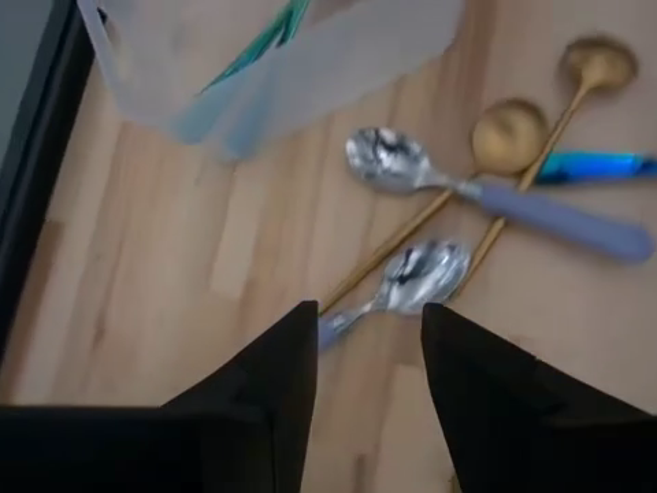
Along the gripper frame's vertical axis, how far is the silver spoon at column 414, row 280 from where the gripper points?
Go 4.2 centimeters down.
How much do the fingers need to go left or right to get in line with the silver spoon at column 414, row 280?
3.1 centimeters right or so.
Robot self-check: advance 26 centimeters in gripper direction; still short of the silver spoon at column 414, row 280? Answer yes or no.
no
